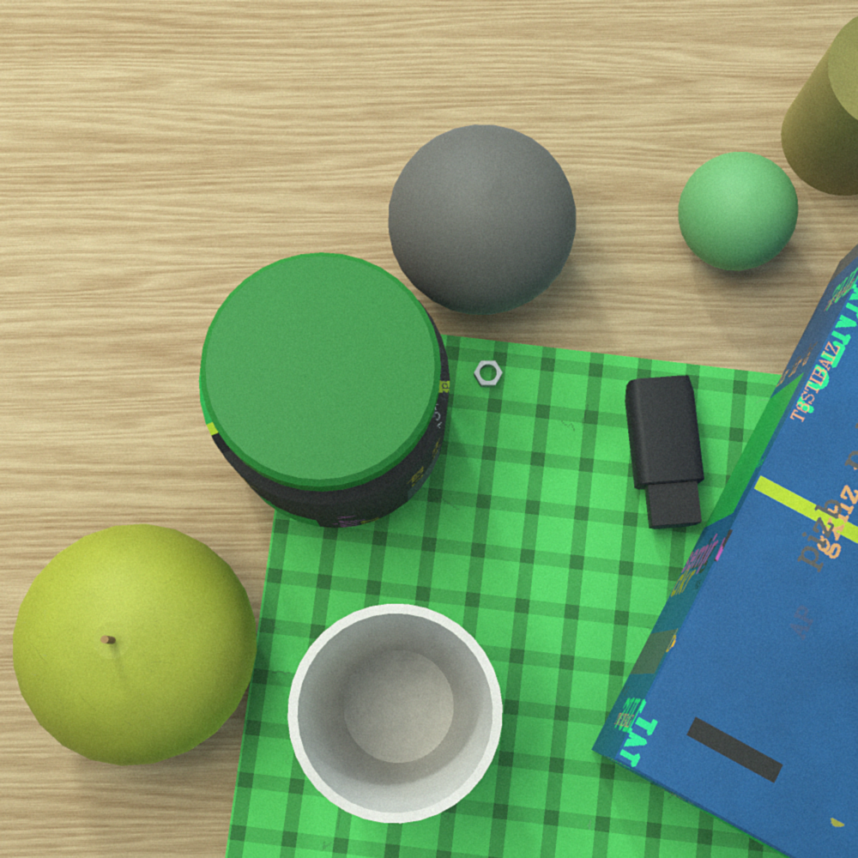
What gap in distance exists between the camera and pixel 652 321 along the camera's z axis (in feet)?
1.720

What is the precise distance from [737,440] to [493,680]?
0.160m

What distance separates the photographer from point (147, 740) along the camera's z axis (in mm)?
431

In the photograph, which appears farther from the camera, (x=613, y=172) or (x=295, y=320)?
(x=613, y=172)

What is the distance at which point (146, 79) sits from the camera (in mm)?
541

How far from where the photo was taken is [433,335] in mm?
422

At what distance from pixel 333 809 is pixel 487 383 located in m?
0.171

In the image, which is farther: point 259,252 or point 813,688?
point 259,252

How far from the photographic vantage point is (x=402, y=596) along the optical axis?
0.501 metres

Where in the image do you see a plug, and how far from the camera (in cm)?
(665,449), 49.6 cm

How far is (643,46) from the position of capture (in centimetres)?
54.6

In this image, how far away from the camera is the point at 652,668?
1.485 feet

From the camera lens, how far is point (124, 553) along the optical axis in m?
0.437

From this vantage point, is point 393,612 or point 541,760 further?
point 541,760

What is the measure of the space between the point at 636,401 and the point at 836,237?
0.373 ft

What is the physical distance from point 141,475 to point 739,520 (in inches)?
8.96

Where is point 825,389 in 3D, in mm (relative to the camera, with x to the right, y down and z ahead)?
(138, -14, 457)

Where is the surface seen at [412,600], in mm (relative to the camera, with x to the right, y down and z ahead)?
(-6, 65, 501)
